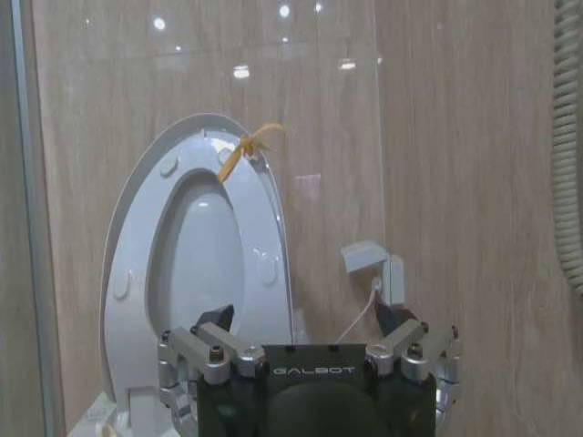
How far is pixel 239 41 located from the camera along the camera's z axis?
3.072ft

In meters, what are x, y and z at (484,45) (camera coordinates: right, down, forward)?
(0.292, -0.202, 0.449)

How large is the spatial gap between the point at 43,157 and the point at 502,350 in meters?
1.27

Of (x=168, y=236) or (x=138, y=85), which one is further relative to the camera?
(x=138, y=85)

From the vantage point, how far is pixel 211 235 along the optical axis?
0.67m

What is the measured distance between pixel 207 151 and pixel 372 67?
58.8cm

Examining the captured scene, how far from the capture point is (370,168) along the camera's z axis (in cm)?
97.2

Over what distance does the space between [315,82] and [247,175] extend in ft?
1.44

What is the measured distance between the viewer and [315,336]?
0.97m

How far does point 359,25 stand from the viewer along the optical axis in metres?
0.94

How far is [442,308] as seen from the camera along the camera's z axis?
2.005ft

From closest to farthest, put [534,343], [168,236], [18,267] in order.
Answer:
[534,343]
[168,236]
[18,267]

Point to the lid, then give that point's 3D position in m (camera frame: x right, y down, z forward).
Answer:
(205,263), at (-0.199, 0.071, 0.664)

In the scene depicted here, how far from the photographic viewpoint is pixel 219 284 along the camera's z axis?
2.147 feet

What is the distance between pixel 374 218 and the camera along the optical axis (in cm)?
97.7

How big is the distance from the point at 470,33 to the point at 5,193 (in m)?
1.22

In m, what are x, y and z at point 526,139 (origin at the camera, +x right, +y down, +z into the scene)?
(0.299, -0.078, 0.375)

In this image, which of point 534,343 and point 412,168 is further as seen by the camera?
point 412,168
